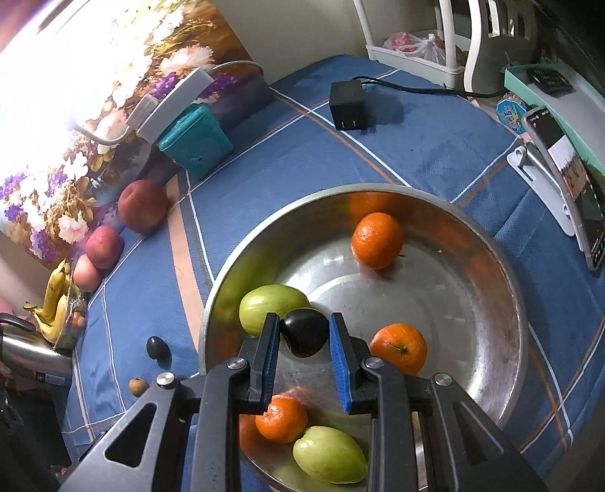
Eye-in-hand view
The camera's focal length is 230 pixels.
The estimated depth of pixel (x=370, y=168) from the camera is 207 mm.
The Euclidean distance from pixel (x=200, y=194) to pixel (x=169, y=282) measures 121 mm.
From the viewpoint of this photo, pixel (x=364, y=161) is 212 mm away.
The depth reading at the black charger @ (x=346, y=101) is 202 mm.
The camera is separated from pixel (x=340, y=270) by 181 mm.
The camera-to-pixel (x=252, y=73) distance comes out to 270 mm.
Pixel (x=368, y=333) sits 157 mm from the camera.
